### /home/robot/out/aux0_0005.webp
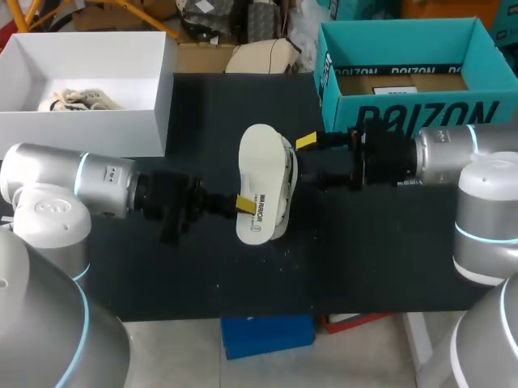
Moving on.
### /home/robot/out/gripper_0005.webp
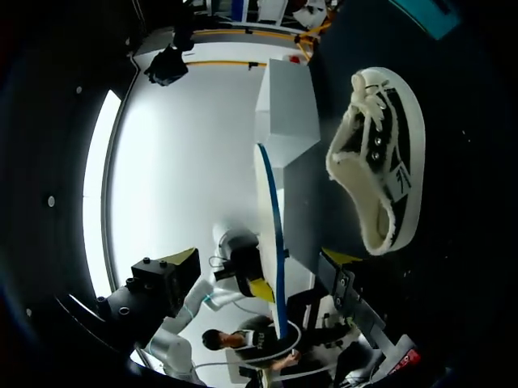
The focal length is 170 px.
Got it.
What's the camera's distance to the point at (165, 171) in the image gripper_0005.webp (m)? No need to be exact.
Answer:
1.5 meters
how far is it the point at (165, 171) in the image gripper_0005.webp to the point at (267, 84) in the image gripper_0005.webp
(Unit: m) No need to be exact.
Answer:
1.4 meters
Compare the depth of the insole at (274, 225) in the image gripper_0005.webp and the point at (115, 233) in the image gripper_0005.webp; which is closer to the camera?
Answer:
The insole at (274, 225) in the image gripper_0005.webp
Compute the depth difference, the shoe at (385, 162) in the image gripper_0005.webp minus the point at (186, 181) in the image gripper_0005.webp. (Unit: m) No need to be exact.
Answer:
-1.4 meters
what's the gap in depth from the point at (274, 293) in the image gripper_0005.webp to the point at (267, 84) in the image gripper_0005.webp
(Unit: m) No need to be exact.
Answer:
0.4 meters
